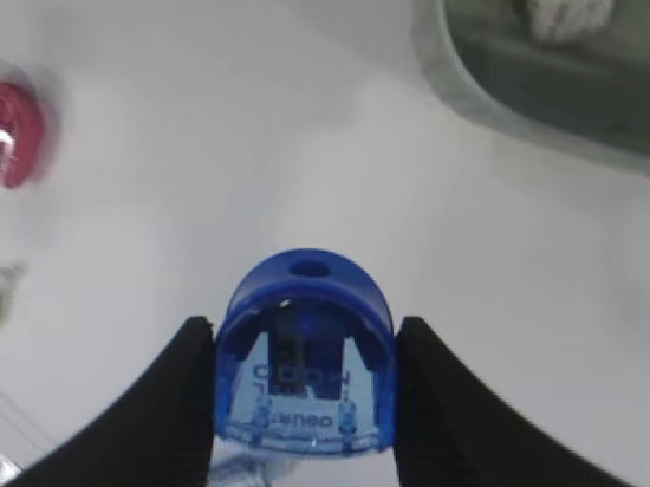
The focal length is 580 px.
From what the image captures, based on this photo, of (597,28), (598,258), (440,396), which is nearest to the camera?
(440,396)

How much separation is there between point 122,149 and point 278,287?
160 millimetres

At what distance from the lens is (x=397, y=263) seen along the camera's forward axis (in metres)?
0.250

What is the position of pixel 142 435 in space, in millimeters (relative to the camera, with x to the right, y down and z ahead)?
(-24, 25, 77)

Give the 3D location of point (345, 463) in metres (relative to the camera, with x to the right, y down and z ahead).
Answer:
(0.009, 0.096, 0.261)

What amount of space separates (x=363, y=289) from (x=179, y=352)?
3.6 cm

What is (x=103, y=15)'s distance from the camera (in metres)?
0.230

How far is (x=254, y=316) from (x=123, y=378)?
0.563ft

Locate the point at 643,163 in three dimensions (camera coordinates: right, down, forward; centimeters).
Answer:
(13.3, -3.4, 24.8)

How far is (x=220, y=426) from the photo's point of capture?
4.27 inches

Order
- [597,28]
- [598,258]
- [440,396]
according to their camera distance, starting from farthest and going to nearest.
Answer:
1. [598,258]
2. [597,28]
3. [440,396]

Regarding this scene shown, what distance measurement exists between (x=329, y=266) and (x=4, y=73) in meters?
0.191

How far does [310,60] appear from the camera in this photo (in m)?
0.236

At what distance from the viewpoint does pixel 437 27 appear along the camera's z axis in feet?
0.772

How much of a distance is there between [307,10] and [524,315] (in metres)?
0.158

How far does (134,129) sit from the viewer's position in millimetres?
237

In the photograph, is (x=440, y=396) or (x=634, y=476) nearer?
(x=440, y=396)

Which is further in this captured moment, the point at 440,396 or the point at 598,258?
the point at 598,258

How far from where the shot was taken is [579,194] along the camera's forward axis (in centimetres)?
24.9

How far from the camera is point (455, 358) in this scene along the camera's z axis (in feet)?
0.327

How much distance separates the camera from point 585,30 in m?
0.222

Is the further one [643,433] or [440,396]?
[643,433]

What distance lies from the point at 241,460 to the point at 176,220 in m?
0.108
